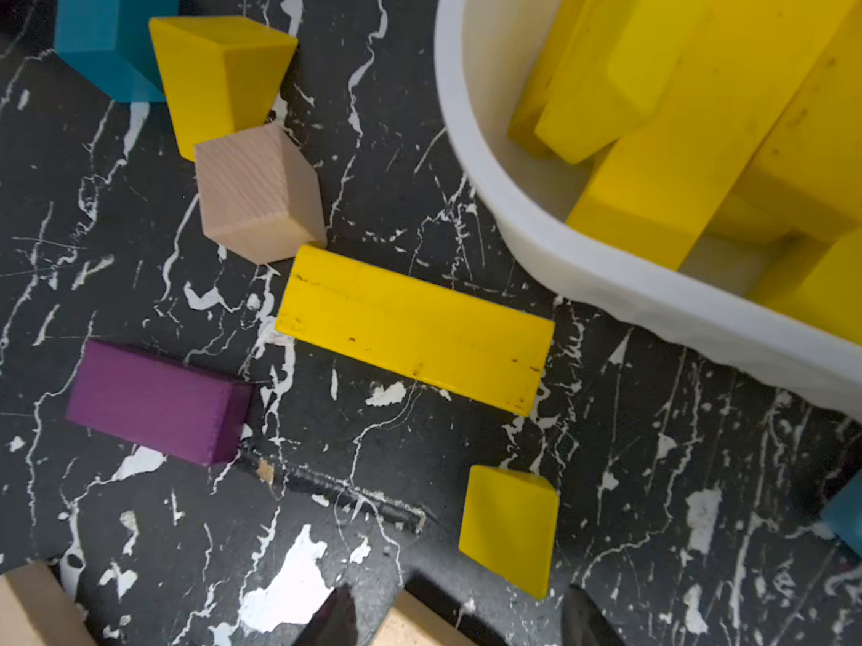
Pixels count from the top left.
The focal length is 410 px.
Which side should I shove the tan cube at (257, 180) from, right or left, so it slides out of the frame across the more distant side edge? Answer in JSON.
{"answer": "left"}
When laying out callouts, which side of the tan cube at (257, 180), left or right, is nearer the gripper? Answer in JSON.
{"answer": "right"}
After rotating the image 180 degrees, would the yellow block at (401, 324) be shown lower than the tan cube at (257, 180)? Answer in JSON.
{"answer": "no"}
